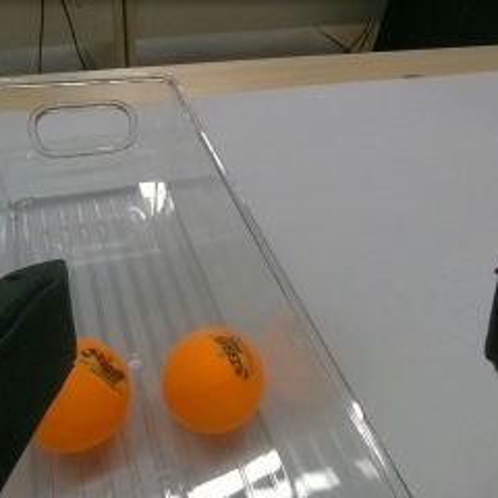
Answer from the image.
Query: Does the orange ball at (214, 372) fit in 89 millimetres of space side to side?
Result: yep
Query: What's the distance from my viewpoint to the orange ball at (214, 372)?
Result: Estimated at 162 millimetres.
